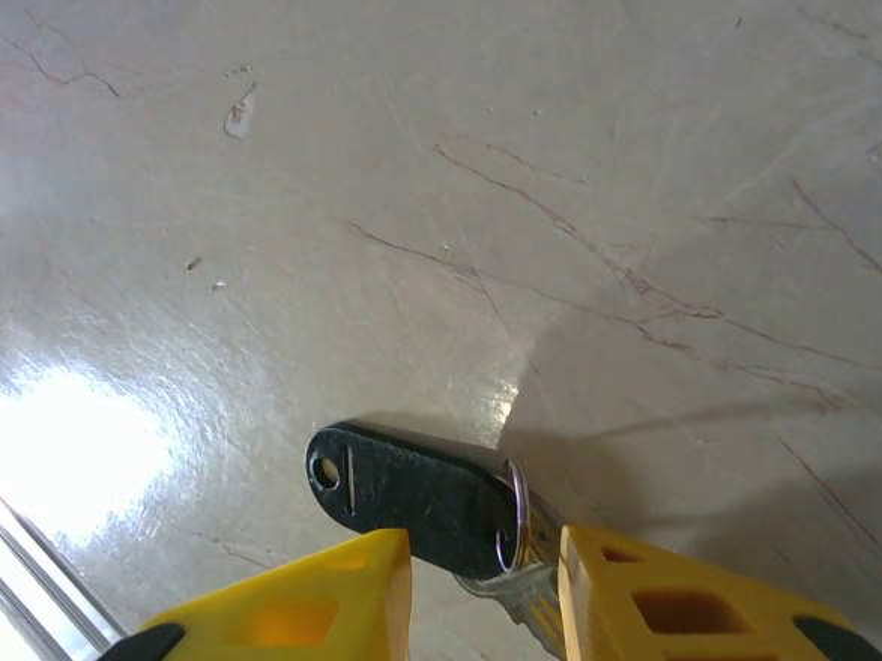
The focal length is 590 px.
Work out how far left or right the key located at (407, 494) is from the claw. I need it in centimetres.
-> 1.4 cm left
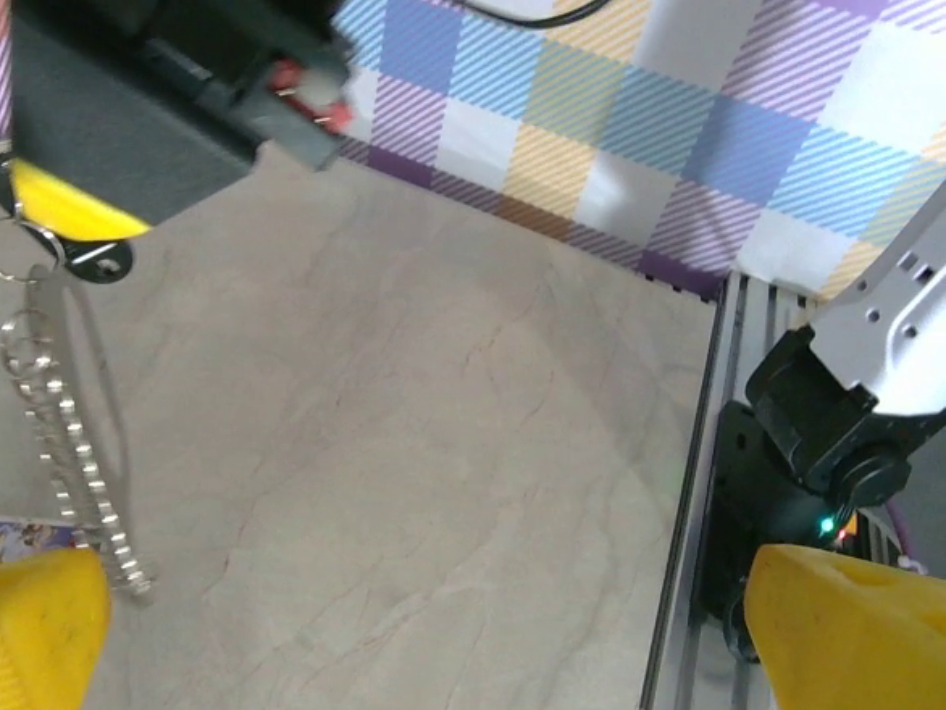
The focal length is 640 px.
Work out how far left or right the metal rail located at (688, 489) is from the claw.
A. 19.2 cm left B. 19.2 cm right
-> B. 19.2 cm right
